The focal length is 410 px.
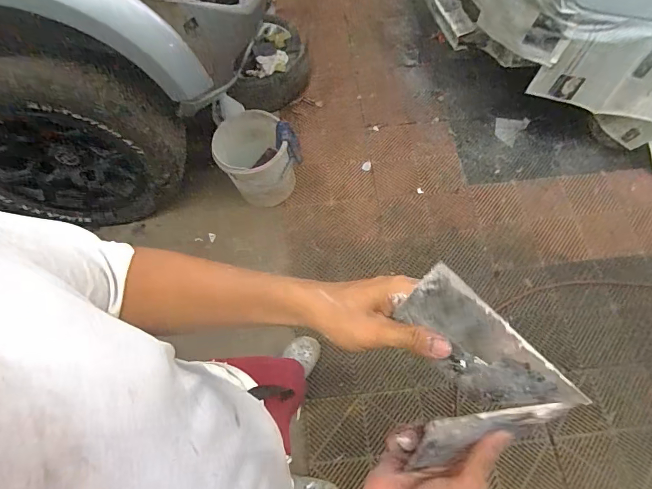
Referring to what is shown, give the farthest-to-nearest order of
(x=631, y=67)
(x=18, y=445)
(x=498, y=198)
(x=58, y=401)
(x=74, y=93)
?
(x=498, y=198) > (x=631, y=67) > (x=74, y=93) > (x=58, y=401) > (x=18, y=445)

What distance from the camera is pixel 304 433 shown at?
1399 millimetres

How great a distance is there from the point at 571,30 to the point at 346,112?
3.215 feet

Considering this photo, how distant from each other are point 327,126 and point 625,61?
116.5 centimetres

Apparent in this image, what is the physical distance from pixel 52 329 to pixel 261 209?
1.558m

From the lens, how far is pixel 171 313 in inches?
16.22

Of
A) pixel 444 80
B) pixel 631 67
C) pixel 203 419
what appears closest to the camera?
pixel 203 419

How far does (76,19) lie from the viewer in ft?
3.324

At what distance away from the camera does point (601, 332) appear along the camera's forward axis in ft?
4.818

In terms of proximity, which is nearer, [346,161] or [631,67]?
[631,67]

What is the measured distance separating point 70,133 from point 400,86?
1.464 m

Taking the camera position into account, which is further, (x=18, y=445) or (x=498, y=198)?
(x=498, y=198)

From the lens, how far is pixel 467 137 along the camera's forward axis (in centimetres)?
189.3

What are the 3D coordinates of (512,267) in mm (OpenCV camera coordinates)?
(721, 88, 1560)

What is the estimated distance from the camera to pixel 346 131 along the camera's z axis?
1943mm

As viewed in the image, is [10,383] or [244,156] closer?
[10,383]

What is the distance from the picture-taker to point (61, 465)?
211mm

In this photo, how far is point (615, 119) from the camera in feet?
5.333

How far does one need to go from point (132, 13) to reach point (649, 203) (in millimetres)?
1962

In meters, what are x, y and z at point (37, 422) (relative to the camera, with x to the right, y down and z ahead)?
(-0.150, 0.093, 0.212)

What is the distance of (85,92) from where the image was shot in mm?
1187

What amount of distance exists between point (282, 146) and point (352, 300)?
127.3 cm

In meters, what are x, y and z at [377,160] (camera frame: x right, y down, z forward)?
(0.238, -0.386, 1.860)
